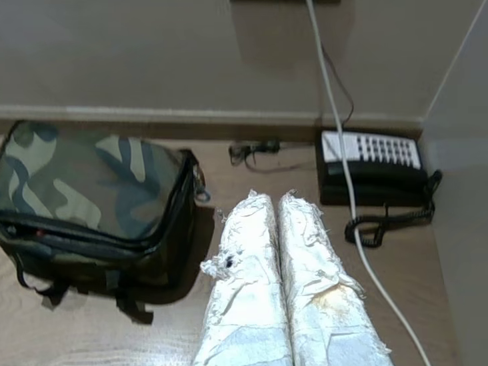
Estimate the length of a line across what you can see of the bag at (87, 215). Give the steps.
Real span ≈ 26.8 cm
Endpoints: (75, 285), (103, 133)
Span in pixels = √((103 - 75)² + (285 - 133)²) = 155 px
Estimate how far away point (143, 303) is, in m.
0.765
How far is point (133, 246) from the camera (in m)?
0.635
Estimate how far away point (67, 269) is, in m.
0.700
